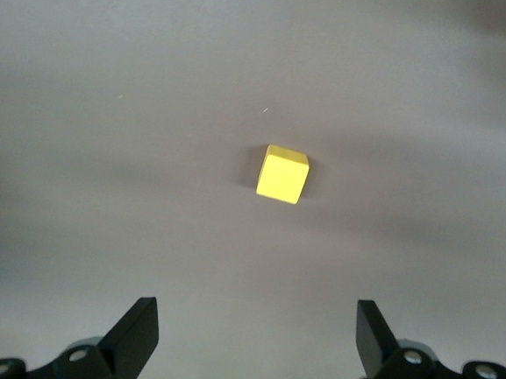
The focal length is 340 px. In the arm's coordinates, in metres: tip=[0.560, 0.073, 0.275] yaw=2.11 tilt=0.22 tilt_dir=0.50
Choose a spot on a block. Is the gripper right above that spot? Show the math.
Block: pixel (283, 173)
Where the gripper would land: (272, 170)
Offset right in the image ≈ 0.012 m
Offset up in the image ≈ -0.004 m
Image right, in the arm's axes = (cos(yaw), sin(yaw)) = (cos(2.11), sin(2.11)) = (-0.513, 0.858)
Image up, in the arm's axes = (-sin(yaw), cos(yaw)) = (-0.858, -0.513)
Move = offset right * image right + offset up * image up = 0.012 * (-0.513, 0.858) + (-0.004) * (-0.858, -0.513) = (-0.003, 0.012) m
New position = tip + move = (0.560, 0.073) + (-0.003, 0.012) = (0.557, 0.085) m
Distance to move = sqrt((-0.003)^2 + 0.012^2) = 0.012 m
Lined up (within 0.02 m)? 0.012 < 0.02, so yes
